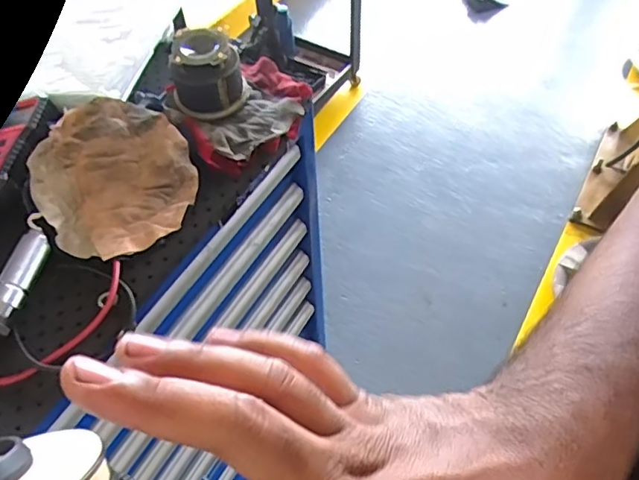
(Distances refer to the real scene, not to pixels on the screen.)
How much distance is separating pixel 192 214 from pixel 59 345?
0.170 meters

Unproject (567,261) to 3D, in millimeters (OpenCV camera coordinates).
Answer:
(710, 61, 1576)

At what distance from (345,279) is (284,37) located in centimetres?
106.8

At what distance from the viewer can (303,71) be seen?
2119 millimetres

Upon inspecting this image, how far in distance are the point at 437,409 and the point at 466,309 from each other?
4.624 feet

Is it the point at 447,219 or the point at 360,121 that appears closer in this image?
the point at 447,219

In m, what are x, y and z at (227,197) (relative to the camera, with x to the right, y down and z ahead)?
(-0.094, -0.044, 0.565)

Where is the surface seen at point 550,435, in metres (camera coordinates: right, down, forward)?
(0.081, 0.069, 0.193)

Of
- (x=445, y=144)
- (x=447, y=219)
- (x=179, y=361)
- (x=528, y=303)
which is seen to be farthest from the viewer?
(x=445, y=144)

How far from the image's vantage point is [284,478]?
17.3cm

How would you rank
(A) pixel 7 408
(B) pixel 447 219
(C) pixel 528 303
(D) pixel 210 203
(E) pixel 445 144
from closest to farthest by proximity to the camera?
(A) pixel 7 408 < (D) pixel 210 203 < (C) pixel 528 303 < (B) pixel 447 219 < (E) pixel 445 144

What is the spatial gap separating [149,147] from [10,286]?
0.596ft

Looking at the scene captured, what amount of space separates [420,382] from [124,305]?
3.731 ft

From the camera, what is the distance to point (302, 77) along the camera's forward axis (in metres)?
2.098

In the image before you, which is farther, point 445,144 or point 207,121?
point 445,144

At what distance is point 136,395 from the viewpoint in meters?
0.162

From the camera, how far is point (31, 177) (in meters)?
0.534

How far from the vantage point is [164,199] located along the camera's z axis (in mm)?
550

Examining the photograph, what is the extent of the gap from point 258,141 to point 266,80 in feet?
0.324

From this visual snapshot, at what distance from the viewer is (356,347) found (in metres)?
1.501

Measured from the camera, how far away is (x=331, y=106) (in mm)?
2070

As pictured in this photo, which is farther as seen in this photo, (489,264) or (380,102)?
(380,102)

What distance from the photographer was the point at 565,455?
0.623 feet
